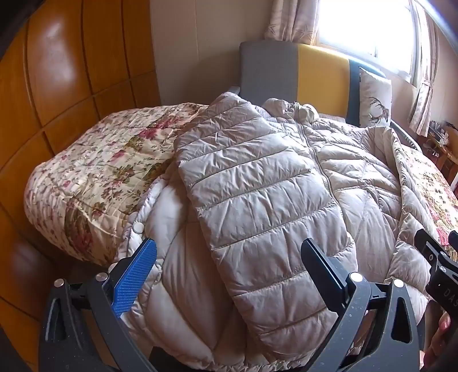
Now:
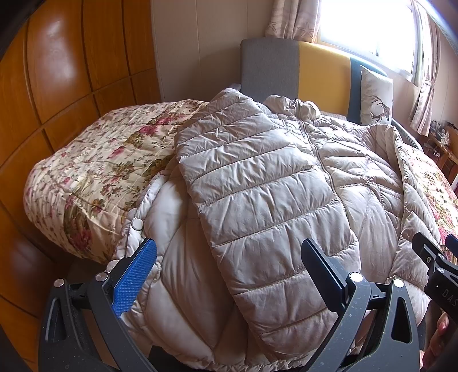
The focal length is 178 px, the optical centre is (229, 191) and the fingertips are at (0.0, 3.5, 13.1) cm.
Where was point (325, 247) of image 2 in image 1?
[322, 249]
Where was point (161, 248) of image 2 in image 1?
[161, 251]
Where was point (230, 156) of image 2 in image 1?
[228, 160]
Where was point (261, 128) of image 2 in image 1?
[260, 132]
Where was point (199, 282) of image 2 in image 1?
[199, 284]
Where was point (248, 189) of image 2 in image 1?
[247, 193]
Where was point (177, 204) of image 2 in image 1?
[177, 208]
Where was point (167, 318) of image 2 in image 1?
[167, 319]
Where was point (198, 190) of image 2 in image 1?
[198, 194]
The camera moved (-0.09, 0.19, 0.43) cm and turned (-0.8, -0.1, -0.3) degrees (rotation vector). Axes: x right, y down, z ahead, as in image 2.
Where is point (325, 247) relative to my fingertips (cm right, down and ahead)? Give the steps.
In image 1: (322, 249)
Lens distortion: too large to triangulate
Estimated depth ≈ 13.9 cm
Right of the camera ≈ 8.7 cm
Down from the camera ≈ 5.1 cm
Offset = (right, down, depth) - fingertips = (8.7, 5.1, 13.9) - (0.0, 3.5, 13.1) = (8.7, 1.6, 0.8) cm
Between the fingers? no
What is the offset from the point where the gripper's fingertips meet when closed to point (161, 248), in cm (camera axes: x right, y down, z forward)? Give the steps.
In image 1: (161, 251)
Lens distortion: small
Corrected for the turn = (161, 251) rotated by (0.8, 0.1, 0.3) degrees = (161, 248)
Shift in x = 161 - 161 = 0 px, too small to triangulate
Estimated depth ≈ 16.8 cm
Right of the camera ≈ -7.1 cm
Down from the camera ≈ 5.9 cm
Offset = (right, down, depth) - fingertips = (-7.1, 5.9, 16.8) - (0.0, 3.5, 13.1) = (-7.1, 2.4, 3.7) cm
Between the fingers? no
